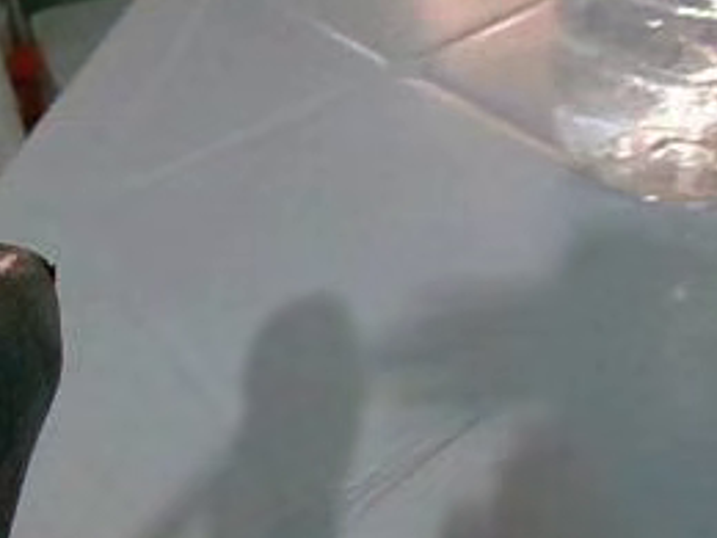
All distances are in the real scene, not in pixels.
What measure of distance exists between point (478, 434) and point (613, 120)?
0.258 feet

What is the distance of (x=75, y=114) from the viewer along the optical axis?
0.317 metres

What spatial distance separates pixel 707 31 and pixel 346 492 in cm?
11.3

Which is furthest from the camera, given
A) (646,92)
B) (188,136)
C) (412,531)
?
(188,136)

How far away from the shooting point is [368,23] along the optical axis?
351 mm

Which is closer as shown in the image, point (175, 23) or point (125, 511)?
point (125, 511)

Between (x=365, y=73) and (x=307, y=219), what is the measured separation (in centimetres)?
7.8

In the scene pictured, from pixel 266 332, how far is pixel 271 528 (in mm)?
51

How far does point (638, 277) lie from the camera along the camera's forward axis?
0.748 ft

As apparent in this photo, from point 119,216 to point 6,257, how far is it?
0.173 m

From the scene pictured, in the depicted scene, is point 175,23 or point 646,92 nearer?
point 646,92

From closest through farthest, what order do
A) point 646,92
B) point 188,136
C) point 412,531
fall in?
point 412,531
point 646,92
point 188,136

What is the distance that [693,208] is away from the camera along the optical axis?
0.246 meters

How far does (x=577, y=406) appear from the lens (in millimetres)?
198

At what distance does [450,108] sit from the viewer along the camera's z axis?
11.69 inches

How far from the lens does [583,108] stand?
23.8 cm

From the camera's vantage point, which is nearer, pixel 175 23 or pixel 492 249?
pixel 492 249

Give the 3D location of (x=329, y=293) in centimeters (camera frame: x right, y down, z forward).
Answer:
(-0.6, 0.5, 23.3)

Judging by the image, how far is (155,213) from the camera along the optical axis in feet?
0.876

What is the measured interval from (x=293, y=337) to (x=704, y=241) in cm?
8.8

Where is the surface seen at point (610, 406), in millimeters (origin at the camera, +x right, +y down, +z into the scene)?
(44, 24, 197)

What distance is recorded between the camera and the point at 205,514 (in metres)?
0.187

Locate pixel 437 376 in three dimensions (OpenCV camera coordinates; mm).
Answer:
(14, 20, 209)
